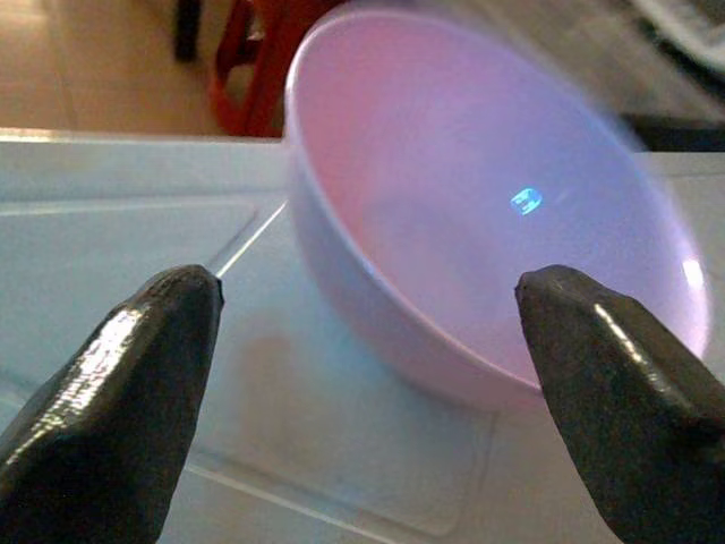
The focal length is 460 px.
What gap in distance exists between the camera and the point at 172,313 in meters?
0.073

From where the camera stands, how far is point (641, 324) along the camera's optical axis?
69mm

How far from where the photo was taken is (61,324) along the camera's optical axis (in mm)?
106

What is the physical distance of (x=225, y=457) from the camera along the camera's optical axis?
10.4cm

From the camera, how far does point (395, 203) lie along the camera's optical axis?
0.169 m

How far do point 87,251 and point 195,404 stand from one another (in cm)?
6.4

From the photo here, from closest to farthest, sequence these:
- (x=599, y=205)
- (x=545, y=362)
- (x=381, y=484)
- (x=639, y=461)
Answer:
1. (x=639, y=461)
2. (x=545, y=362)
3. (x=381, y=484)
4. (x=599, y=205)

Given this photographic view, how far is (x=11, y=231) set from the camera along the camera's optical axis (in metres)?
0.114

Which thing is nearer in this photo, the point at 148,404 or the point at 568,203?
the point at 148,404

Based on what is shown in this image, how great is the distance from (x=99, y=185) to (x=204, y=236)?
0.033m

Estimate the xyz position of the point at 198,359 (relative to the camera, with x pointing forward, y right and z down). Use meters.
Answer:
(0.080, -0.029, 0.017)

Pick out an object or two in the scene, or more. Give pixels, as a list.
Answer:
- bowl (500, 228)

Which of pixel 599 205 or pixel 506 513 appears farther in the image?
pixel 599 205

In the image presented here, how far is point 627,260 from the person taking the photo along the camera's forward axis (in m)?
0.165

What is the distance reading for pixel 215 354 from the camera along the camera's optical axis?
11.6 centimetres

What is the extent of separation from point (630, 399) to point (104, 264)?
0.121m

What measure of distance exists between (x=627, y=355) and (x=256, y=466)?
8.3 cm

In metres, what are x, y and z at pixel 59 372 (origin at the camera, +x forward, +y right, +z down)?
(0.062, -0.042, 0.015)
